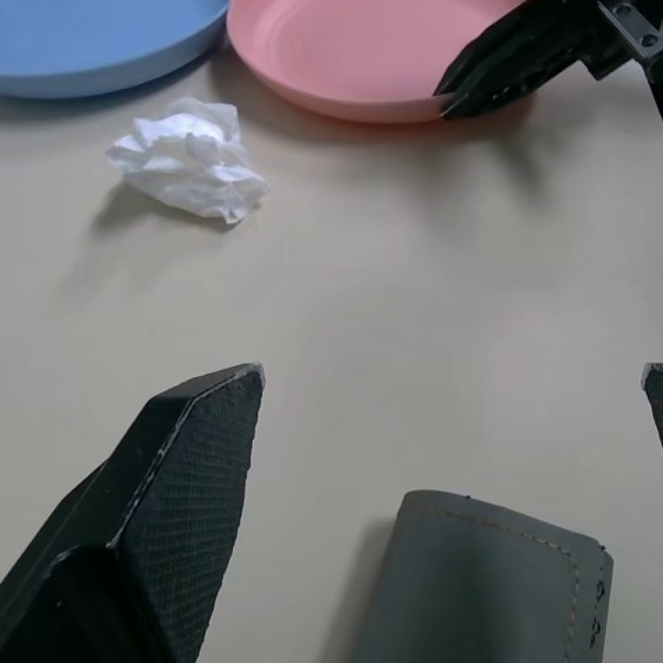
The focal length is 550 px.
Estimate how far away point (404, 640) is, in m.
0.128
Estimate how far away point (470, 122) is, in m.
0.284
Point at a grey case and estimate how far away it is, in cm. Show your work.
Position in the image: (484, 583)
Edges: (380, 576), (608, 603)
Span in pixels = √((608 − 380)² + (603 − 576)²) = 230 px
Physical span ≈ 5.5 cm
Depth = focal length × physical span ÷ span in pixels = 550 × 5.5 ÷ 230 = 13.2 cm
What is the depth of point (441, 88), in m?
0.276
